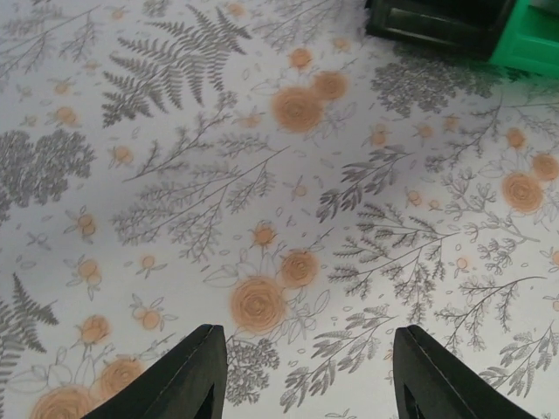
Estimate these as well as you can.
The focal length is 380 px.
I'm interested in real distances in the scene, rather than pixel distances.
Let me check the distance from the point at (275,90) to the point at (224,30). Round it. Around 3 inches.
Depth reading at the point at (275,90)? Round it. Estimated at 14 inches.
Please compute the straight-line distance between the point at (254,269) and the point at (519,162). Round it. Best guess: 10 inches.
Tell me the distance between the camera and the point at (519,162). Round it. Around 13 inches.
depth from camera for the point at (224,30)
Round it. Depth: 14 inches.
Does the point at (254,269) fall at a range of less than 6 inches from the camera? Write 1 for yes and 0 for no. 0
